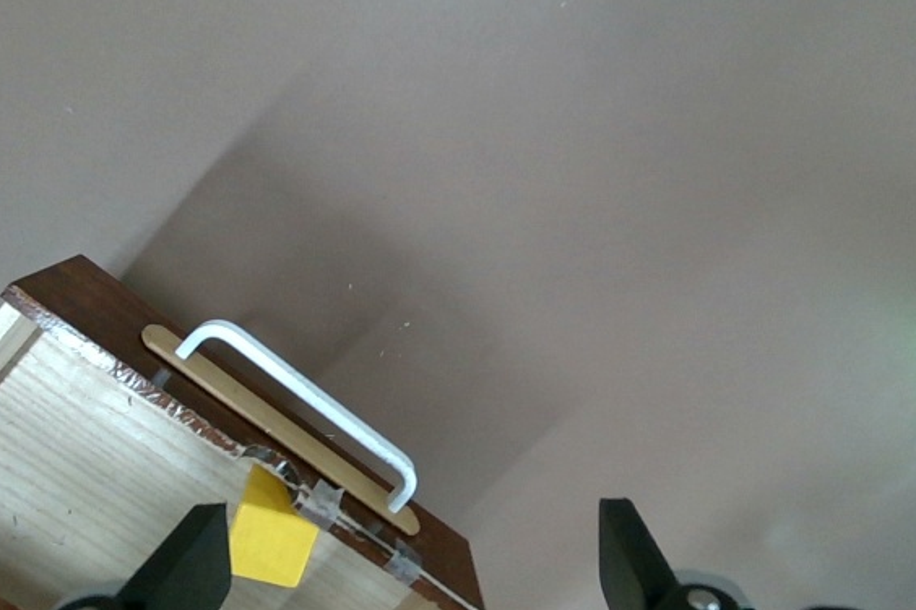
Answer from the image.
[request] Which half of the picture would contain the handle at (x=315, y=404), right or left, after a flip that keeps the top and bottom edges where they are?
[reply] Right.
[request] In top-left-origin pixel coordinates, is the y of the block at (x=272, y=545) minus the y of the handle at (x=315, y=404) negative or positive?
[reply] Positive.
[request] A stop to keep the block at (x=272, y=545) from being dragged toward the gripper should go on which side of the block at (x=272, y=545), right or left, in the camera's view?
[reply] Right.
